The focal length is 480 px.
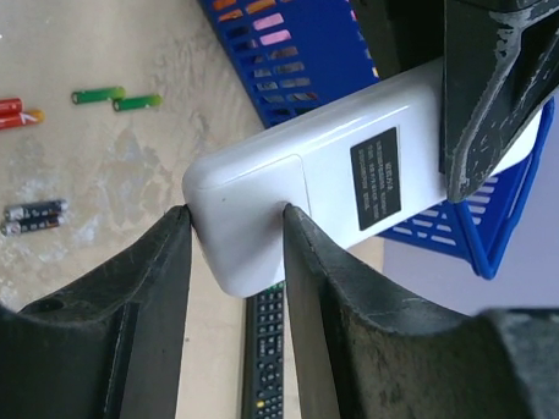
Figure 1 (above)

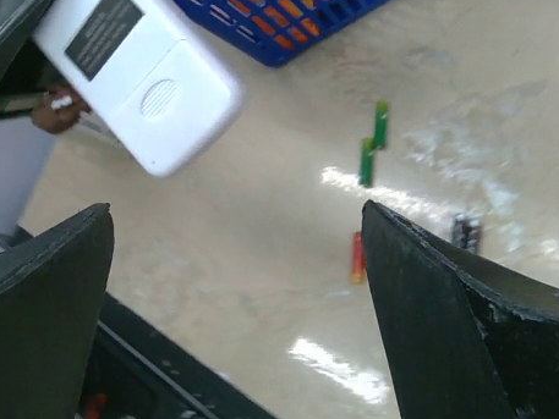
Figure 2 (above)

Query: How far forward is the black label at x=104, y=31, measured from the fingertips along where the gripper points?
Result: ~75 millimetres
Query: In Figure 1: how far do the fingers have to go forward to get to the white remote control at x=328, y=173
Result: ~8 millimetres
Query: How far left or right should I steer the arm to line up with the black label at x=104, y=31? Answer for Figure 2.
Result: 51 millimetres to the left
